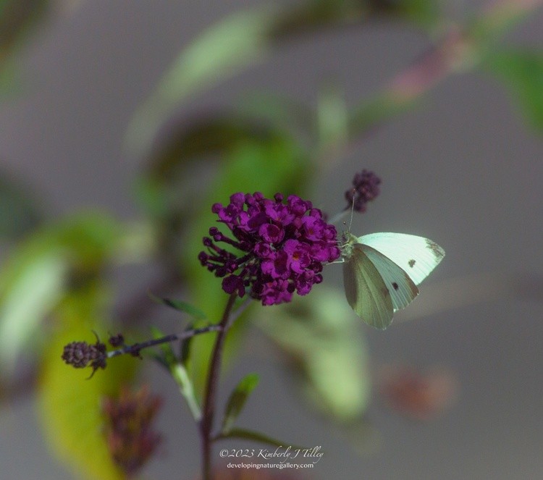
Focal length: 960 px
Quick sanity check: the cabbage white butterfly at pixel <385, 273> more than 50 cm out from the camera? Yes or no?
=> no
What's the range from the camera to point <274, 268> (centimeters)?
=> 24 cm
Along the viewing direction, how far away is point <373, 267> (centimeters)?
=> 27 cm
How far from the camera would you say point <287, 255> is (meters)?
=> 0.25 m
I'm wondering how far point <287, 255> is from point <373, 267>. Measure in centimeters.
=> 3 cm
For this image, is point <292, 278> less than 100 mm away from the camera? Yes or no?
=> no
